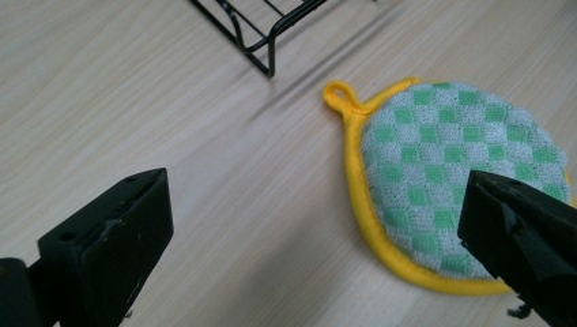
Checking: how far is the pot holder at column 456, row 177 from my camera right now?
14.8 centimetres
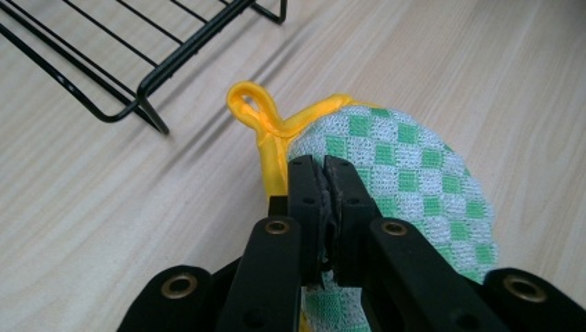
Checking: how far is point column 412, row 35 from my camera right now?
20.8 centimetres
